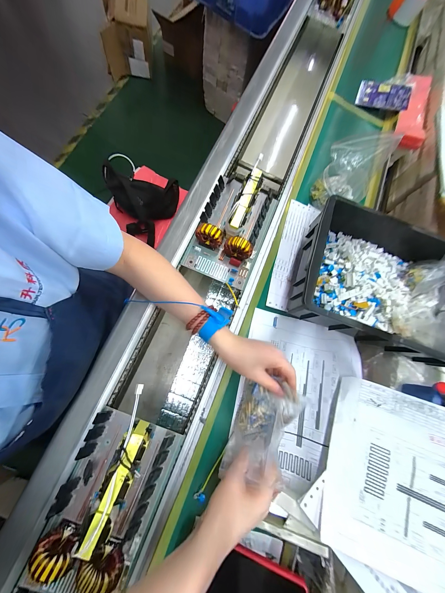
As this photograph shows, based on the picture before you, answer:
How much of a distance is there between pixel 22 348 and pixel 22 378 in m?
0.032

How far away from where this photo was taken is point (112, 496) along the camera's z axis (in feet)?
0.843

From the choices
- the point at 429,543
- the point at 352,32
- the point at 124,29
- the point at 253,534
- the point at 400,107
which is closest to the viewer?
the point at 429,543

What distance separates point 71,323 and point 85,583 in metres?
0.306

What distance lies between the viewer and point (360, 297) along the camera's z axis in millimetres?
363

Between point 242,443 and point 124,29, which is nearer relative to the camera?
point 242,443

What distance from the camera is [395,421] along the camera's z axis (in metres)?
0.288

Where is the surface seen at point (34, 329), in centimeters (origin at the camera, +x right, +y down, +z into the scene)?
(-18.7, 3.3, 20.1)

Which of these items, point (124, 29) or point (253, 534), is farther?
point (124, 29)

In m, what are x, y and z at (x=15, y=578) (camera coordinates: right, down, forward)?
(-0.267, 0.364, 0.262)

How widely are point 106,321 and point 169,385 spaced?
0.185 metres

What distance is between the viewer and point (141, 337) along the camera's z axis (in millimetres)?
349

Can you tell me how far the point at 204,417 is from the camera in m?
0.325

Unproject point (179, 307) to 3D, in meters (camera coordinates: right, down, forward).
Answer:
(-0.061, 0.016, 0.290)

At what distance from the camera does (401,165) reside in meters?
0.586

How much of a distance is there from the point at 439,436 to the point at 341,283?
0.810 ft

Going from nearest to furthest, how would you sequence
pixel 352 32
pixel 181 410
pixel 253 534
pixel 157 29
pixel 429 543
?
pixel 429 543, pixel 253 534, pixel 181 410, pixel 352 32, pixel 157 29

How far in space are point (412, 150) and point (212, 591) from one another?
3.491 ft

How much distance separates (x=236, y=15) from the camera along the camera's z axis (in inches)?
36.28

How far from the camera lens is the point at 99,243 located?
9.54 inches

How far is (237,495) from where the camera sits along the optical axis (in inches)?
9.09

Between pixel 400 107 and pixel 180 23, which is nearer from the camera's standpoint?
pixel 400 107

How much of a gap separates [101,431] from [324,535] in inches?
12.96
